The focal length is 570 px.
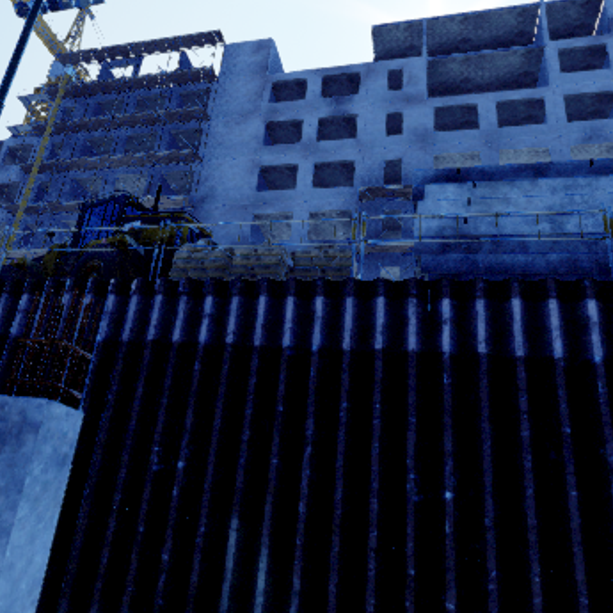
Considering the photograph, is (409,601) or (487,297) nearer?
(409,601)

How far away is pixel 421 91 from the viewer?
40.2m

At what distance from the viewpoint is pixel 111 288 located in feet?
34.7

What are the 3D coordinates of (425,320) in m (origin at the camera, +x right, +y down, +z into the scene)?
(1.83, 0.18, 9.34)

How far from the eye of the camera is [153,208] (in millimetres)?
15492

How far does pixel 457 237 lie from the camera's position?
9.95 metres

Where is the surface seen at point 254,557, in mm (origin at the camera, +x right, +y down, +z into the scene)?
(-796, 3579, 8488)

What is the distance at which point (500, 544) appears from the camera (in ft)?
26.2

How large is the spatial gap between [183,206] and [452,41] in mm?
24745

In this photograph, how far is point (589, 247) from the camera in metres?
9.88

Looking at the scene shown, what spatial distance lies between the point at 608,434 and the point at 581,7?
142ft

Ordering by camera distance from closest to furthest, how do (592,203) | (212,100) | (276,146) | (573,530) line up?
(573,530) → (592,203) → (276,146) → (212,100)

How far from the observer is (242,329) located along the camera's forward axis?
9.86 metres

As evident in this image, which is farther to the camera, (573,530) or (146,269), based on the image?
(146,269)

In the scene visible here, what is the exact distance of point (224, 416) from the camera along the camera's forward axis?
928cm

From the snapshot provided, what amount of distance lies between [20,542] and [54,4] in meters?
18.9

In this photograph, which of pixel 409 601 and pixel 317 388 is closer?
pixel 409 601

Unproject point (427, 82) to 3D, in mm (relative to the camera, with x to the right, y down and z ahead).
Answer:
(9022, -17230, 43465)

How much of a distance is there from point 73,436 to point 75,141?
46368 millimetres

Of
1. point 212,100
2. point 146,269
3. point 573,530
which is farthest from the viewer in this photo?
point 212,100

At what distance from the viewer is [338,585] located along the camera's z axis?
319 inches

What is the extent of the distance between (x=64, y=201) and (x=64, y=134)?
18.7ft

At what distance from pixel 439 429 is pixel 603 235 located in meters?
4.37
